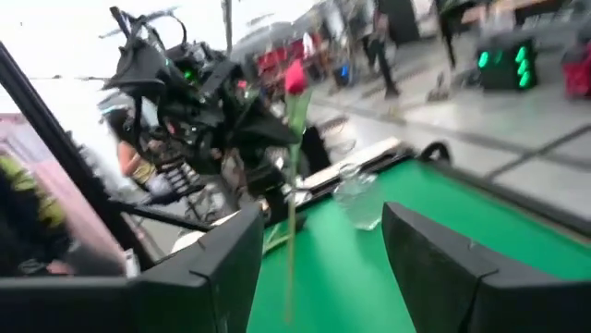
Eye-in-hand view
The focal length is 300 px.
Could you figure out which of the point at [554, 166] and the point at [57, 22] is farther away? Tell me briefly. The farther one is the point at [57, 22].
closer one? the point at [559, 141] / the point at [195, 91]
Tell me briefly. The point at [195, 91] is nearer the lens.
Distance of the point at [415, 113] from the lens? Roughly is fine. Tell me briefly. Estimated at 3.9 metres.
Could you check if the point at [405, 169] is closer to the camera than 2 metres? Yes
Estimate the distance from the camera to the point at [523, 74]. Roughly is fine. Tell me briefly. The point at [523, 74] sits about 3.2 metres away.
